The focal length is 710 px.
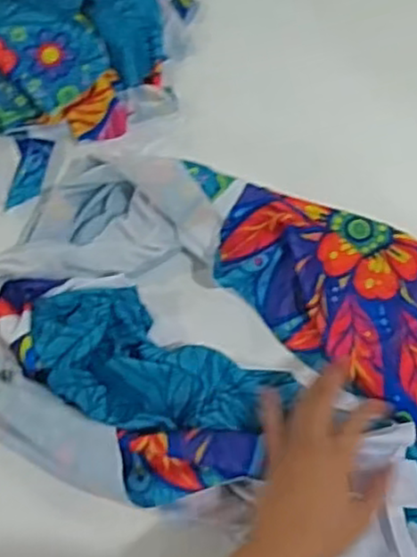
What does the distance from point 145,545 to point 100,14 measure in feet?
1.768

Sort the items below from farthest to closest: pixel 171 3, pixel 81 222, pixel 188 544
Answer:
1. pixel 171 3
2. pixel 81 222
3. pixel 188 544

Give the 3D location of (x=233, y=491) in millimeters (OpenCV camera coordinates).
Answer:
(23, 173, 590)

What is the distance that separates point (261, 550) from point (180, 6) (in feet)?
1.963

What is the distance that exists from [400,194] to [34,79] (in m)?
0.409

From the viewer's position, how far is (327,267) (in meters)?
0.643

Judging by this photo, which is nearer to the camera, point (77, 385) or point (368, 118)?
point (77, 385)

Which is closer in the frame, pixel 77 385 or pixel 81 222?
pixel 77 385

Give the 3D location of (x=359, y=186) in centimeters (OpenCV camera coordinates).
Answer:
(16.8, -10.2, 76.3)

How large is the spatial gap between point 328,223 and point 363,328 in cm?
10.7

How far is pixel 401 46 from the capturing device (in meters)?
0.772

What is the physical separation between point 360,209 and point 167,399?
11.80 inches

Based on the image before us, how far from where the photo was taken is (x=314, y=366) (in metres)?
0.639

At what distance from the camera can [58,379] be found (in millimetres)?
620

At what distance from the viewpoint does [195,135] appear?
0.768 meters

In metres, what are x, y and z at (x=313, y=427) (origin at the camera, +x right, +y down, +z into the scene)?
(0.082, 0.115, 0.549)

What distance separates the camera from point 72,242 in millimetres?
704

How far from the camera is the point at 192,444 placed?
57.1 cm

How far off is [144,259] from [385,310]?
8.96 inches

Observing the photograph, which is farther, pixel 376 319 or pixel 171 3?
pixel 171 3

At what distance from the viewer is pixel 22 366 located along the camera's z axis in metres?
0.653

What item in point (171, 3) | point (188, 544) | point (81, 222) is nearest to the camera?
point (188, 544)

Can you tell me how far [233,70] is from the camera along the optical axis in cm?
79.0
